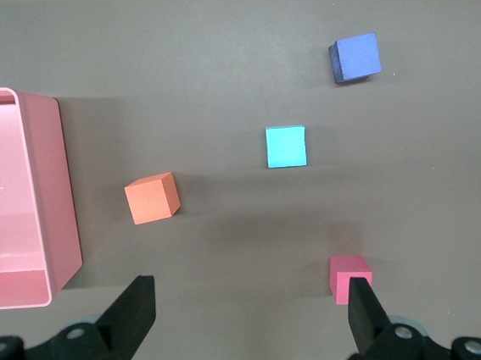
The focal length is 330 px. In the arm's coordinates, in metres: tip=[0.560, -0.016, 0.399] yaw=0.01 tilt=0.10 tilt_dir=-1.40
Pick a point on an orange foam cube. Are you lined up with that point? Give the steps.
Orange foam cube: pixel (153, 197)
Where the gripper would land: (264, 154)
Error right in the image ≈ -0.172 m
Error up in the image ≈ -0.054 m
Image right, in the arm's axes = (cos(yaw), sin(yaw)) = (cos(0.01), sin(0.01)) = (1.000, 0.010)
Image up, in the arm's axes = (-sin(yaw), cos(yaw)) = (-0.010, 1.000)
Move = error right × image right + error up × image up = -0.172 × (1.000, 0.010) + (-0.054) × (-0.010, 1.000) = (-0.171, -0.056) m
Goal = tip + move = (0.560, -0.016) + (-0.171, -0.056) = (0.389, -0.072) m
Distance to move = √((-0.171)² + (-0.056)²) = 0.180 m
Lined up (within 0.02 m)? 0.180 ≥ 0.02, so no
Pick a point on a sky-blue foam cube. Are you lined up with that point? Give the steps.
Sky-blue foam cube: pixel (285, 146)
Where the gripper would land: (264, 154)
Error right in the image ≈ 0.034 m
Error up in the image ≈ 0.019 m
Image right, in the arm's axes = (cos(yaw), sin(yaw)) = (cos(0.01), sin(0.01)) = (1.000, 0.010)
Image up, in the arm's axes = (-sin(yaw), cos(yaw)) = (-0.010, 1.000)
Move = error right × image right + error up × image up = 0.034 × (1.000, 0.010) + 0.019 × (-0.010, 1.000) = (0.034, 0.019) m
Goal = tip + move = (0.560, -0.016) + (0.034, 0.019) = (0.594, 0.003) m
Distance to move = √(0.034² + 0.019²) = 0.039 m
Lined up (within 0.02 m)? 0.039 ≥ 0.02, so no
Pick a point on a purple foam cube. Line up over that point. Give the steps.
Purple foam cube: pixel (355, 57)
Where the gripper would land: (264, 154)
Error right in the image ≈ 0.139 m
Error up in the image ≈ 0.150 m
Image right, in the arm's axes = (cos(yaw), sin(yaw)) = (cos(0.01), sin(0.01)) = (1.000, 0.010)
Image up, in the arm's axes = (-sin(yaw), cos(yaw)) = (-0.010, 1.000)
Move = error right × image right + error up × image up = 0.139 × (1.000, 0.010) + 0.150 × (-0.010, 1.000) = (0.138, 0.151) m
Goal = tip + move = (0.560, -0.016) + (0.138, 0.151) = (0.698, 0.135) m
Distance to move = √(0.138² + 0.151²) = 0.205 m
Lined up already (within 0.02 m)? 0.205 ≥ 0.02, so no
